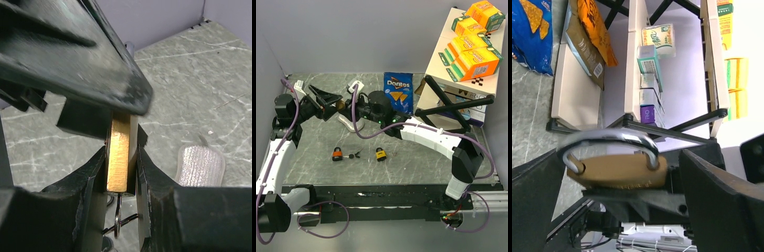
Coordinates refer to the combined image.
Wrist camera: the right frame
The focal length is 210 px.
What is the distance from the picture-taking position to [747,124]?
0.82 metres

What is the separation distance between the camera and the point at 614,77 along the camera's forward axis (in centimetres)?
87.4

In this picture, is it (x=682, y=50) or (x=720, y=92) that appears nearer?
(x=720, y=92)

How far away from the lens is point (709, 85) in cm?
65.4

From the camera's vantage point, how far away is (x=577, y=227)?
24.31 inches

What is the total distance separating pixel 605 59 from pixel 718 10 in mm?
408

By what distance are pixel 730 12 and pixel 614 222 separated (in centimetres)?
67.6

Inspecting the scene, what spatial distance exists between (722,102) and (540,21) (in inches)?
17.27

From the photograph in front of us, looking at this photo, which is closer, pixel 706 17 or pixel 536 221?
pixel 536 221

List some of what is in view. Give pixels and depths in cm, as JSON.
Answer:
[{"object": "silver shackle", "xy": [609, 137], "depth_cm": 9.9}]

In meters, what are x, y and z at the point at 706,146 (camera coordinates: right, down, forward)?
(0.063, 0.019, 0.191)

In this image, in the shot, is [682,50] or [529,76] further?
[682,50]

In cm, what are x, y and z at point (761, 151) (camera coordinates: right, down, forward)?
(10.9, 2.3, 18.4)

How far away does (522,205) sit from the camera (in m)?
0.09

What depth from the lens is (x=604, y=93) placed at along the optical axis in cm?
89.0

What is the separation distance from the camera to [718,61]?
454 mm

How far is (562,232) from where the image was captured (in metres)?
0.55

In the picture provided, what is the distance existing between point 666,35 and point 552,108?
1.258 ft
